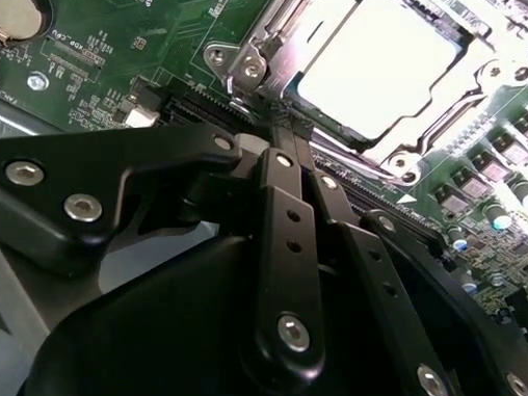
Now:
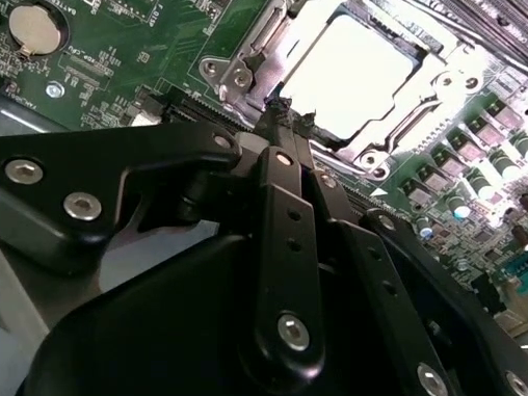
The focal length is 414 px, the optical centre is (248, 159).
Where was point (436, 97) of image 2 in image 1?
[479, 90]
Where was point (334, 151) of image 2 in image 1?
[359, 152]
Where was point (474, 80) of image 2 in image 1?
[525, 70]
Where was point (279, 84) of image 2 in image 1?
[297, 74]
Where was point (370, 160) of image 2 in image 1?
[400, 163]
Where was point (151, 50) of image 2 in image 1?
[148, 35]
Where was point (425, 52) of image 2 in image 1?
[471, 36]
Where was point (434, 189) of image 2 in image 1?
[472, 196]
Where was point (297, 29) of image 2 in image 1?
[321, 9]
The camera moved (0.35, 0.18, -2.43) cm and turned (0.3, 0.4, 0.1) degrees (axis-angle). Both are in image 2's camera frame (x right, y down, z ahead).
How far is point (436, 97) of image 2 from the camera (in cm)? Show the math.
In image 1: (479, 90)
Lens distortion: small
With the camera's turn undone = (479, 90) rotated by (-0.3, -0.4, -0.1) degrees = (475, 92)
Disparity in x = 475 - 436 = 39 px
Pixels from centre = 475 - 248 = 227 px
Depth = (focal length × move right - pixels from centre × move ahead) / disparity = (414 × 0.35 - 227 × (-2.43)) / 39 = (144.9 - (-551.61)) / 39 = 696.51 / 39 = 17.9 cm
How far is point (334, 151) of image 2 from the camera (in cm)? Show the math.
In image 1: (359, 152)
Lens distortion: small
With the camera's turn undone = (359, 152) rotated by (-0.3, -0.4, -0.1) degrees = (356, 154)
Disparity in x = 356 - 334 = 22 px
Pixels from centre = 356 - 248 = 108 px
Depth = (focal length × move right - pixels from centre × move ahead) / disparity = (414 × 0.35 - 108 × (-2.43)) / 22 = (144.9 - (-262.44)) / 22 = 407.34 / 22 = 18.5 cm
